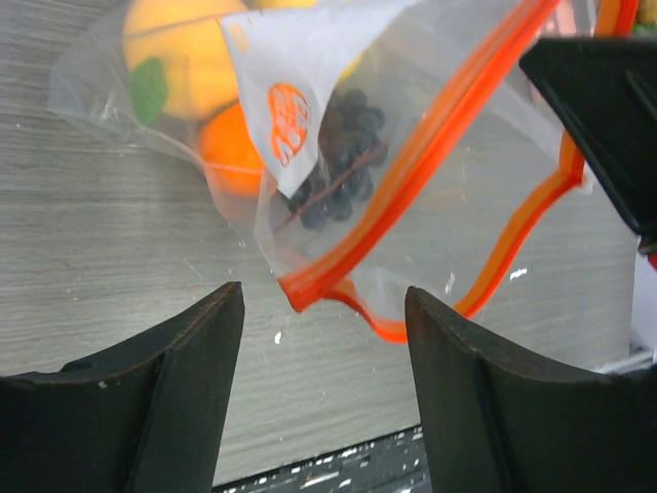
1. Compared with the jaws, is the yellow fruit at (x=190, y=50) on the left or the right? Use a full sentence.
From the hand's current position, the yellow fruit at (x=190, y=50) is to the left.
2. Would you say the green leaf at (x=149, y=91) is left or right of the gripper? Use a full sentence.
Relative to my fingers, the green leaf at (x=149, y=91) is on my left.
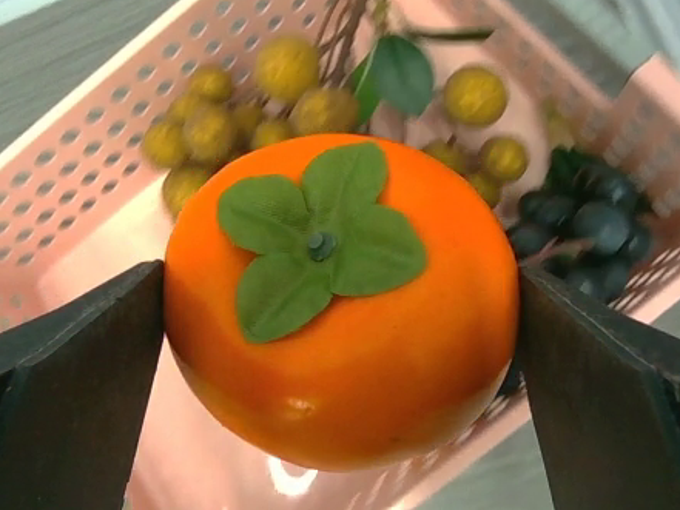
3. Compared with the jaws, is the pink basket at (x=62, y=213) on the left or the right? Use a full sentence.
From the hand's current position, the pink basket is to the left.
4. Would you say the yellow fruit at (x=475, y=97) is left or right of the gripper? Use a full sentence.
Relative to my fingers, the yellow fruit at (x=475, y=97) is on my right.
